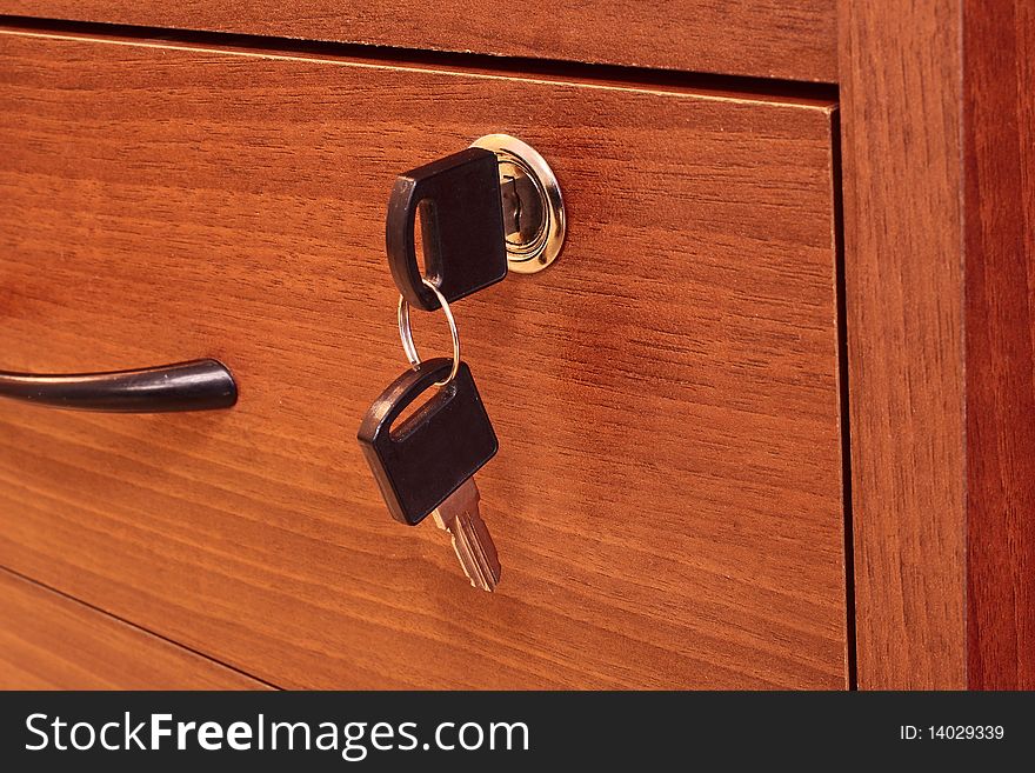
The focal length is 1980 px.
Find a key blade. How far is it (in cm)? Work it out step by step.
Location: (469, 537)
Endpoints: (454, 492), (489, 591)
Size in the image = √((489 − 454)² + (591 − 492)²) = 105 px
Real size ≈ 2.1 cm
Depth = focal length × real size ÷ size in the image = 1980 × 2.1 ÷ 105 = 39.6 cm
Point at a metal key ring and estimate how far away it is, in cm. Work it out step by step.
Location: (409, 332)
Endpoints: (421, 277), (446, 384)
Size in the image = √((446 − 421)² + (384 − 277)²) = 110 px
Real size ≈ 2.0 cm
Depth = focal length × real size ÷ size in the image = 1980 × 2.0 ÷ 110 = 36.0 cm
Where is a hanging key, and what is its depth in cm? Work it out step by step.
Location: (435, 459)
Endpoints: (409, 372), (475, 586)
Size in the image = √((475 − 409)² + (586 − 372)²) = 224 px
Real size ≈ 4.1 cm
Depth = focal length × real size ÷ size in the image = 1980 × 4.1 ÷ 224 = 36.2 cm
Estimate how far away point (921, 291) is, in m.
0.32
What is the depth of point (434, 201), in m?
0.35
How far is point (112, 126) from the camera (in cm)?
43.3
